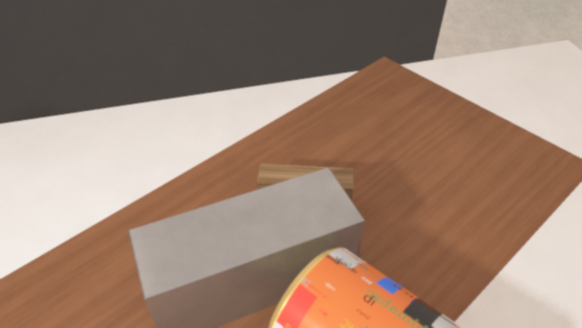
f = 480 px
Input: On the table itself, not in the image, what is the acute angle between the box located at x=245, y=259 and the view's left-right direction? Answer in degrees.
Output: 23
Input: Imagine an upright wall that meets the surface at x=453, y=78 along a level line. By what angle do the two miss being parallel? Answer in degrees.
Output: 90
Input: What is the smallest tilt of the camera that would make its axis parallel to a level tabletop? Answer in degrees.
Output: 45
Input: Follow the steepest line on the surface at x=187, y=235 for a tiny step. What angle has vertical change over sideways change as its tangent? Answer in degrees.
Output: 0
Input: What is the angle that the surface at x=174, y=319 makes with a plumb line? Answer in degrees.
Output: 0
